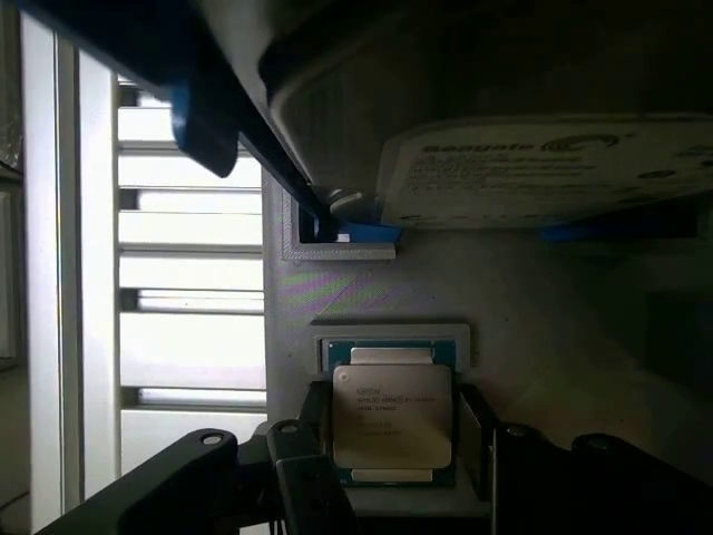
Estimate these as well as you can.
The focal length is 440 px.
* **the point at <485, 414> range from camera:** 12.8 centimetres
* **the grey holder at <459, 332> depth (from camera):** 15.5 centimetres
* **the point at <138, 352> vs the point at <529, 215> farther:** the point at <138, 352>
